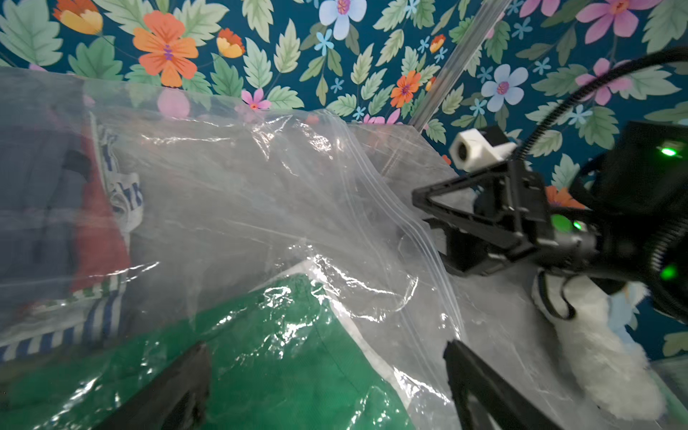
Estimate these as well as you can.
[request] nearer the camera? the spot at pixel x=502, y=307 or the spot at pixel x=150, y=144
[reply] The spot at pixel x=150, y=144.
[request] I'd like to know how much farther the spot at pixel x=370, y=105 is than the spot at pixel x=361, y=44 from where the camera is.
[reply] ~11.7 cm.
[request] Is the spot at pixel x=281, y=200 farther from the camera than the spot at pixel x=378, y=115, or is it the other way around?
[reply] The spot at pixel x=378, y=115.
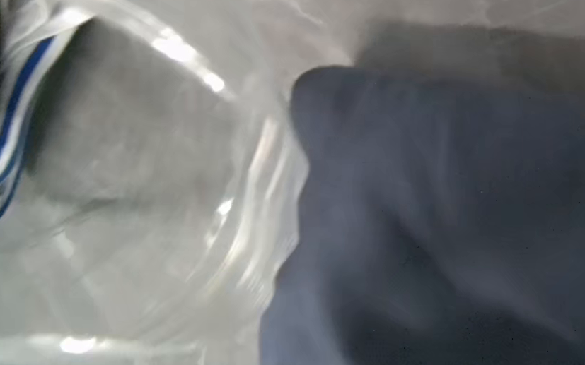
[request] nearer the camera? the spot at pixel x=109, y=239 or the spot at pixel x=10, y=302
[reply] The spot at pixel x=109, y=239.
[request] I'd like to know how much farther the spot at pixel x=61, y=359 is than the spot at pixel x=203, y=248 from where the camera is.
[reply] ~5.8 cm.
[request] Is the spot at pixel x=140, y=339 farther from the camera than the spot at pixel x=25, y=272, or is it the other way around?
[reply] The spot at pixel x=25, y=272.
